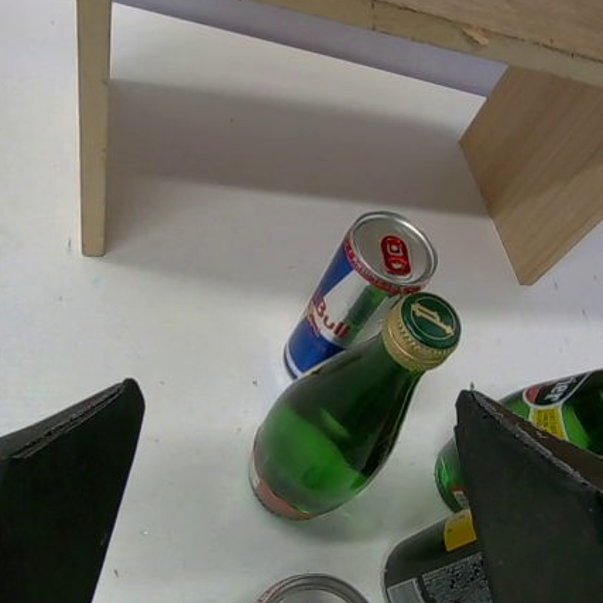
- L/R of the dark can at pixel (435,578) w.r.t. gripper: Right
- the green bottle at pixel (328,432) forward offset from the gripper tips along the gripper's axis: 45 millimeters
